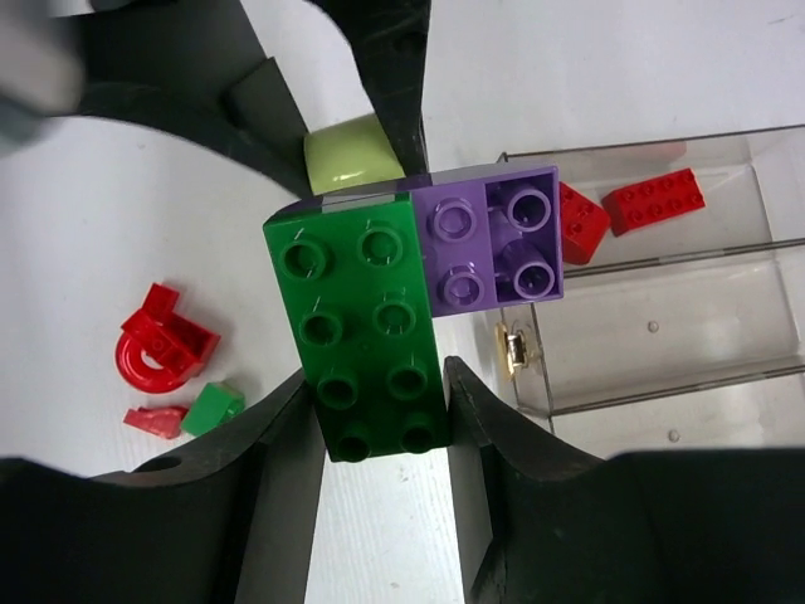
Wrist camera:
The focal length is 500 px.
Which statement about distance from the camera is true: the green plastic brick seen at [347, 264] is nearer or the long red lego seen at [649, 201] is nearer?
The green plastic brick is nearer.

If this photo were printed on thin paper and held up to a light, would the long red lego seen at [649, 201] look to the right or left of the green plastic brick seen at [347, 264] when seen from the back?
Left.

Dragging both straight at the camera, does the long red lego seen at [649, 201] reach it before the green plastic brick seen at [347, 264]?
No.

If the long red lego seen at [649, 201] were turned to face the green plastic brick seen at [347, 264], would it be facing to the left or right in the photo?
Left.

